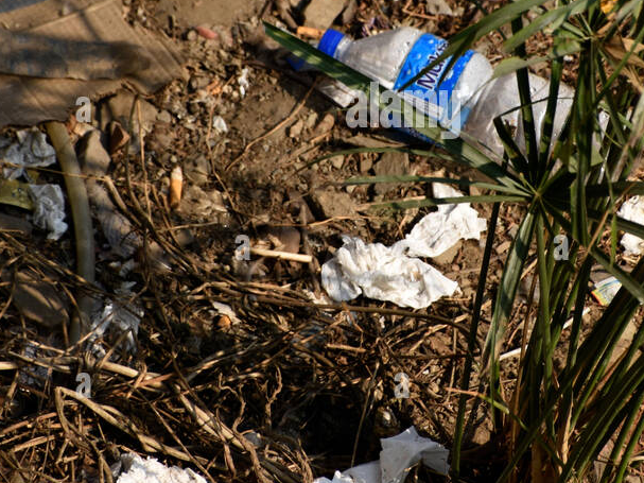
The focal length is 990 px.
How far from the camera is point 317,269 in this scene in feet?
8.41

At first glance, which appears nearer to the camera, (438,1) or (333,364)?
(333,364)

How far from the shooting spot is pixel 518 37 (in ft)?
3.67

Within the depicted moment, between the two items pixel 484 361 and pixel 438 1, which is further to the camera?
pixel 438 1

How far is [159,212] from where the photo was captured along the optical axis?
262 cm

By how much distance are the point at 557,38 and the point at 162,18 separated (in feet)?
6.12

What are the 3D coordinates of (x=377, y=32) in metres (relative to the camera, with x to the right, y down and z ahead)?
(0.16, -0.61, 2.86)

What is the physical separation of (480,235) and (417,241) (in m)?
0.18

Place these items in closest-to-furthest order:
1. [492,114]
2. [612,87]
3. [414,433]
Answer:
[612,87] < [414,433] < [492,114]

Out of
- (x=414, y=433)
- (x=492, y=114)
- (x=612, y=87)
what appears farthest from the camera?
(x=492, y=114)

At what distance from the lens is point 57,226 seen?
2615mm

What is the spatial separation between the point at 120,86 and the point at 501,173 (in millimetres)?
1602

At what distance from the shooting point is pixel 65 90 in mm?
2701

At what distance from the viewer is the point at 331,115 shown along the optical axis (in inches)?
109

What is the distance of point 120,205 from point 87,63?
0.41m

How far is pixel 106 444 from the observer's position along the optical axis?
2182mm

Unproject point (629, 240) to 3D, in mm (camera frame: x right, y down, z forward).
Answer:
(806, -1, 2545)

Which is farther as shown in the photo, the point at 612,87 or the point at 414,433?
the point at 414,433

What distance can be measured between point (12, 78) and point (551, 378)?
5.76ft

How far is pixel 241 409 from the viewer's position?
2207 millimetres

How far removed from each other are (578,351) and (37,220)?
1555 mm

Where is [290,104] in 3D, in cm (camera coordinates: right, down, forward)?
(-9, -39, 280)

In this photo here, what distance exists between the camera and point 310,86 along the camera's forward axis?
281 cm
